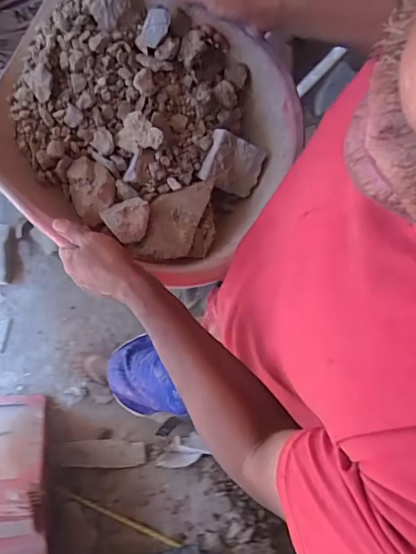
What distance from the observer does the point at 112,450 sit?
1368 millimetres

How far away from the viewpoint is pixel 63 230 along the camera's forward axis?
534 mm

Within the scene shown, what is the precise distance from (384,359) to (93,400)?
51.29 inches

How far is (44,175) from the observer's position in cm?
61.7

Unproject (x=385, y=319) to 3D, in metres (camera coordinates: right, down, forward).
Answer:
(0.084, 0.023, 0.251)

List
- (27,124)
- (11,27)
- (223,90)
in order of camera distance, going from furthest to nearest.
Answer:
(11,27), (223,90), (27,124)

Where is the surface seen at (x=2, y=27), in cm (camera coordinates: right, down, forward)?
(-67.2, -79.8, 137.4)

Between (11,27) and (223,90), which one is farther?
(11,27)

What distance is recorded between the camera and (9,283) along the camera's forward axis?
4.597ft

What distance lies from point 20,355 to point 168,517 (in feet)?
2.251

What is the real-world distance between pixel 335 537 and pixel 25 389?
4.168 ft

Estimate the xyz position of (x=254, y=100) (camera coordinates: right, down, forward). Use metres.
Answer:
(0.057, -0.270, 0.743)

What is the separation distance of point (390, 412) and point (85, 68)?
59.2cm

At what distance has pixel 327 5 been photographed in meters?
0.588

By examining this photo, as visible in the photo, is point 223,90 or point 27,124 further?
point 223,90

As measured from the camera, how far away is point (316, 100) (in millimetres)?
1808

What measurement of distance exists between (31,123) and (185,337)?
39.2cm

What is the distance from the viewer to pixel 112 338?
4.858 feet

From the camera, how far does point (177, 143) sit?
67.2 cm

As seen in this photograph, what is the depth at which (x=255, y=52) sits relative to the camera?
0.689 m

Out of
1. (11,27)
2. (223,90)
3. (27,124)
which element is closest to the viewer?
(27,124)

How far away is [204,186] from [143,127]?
11.8cm
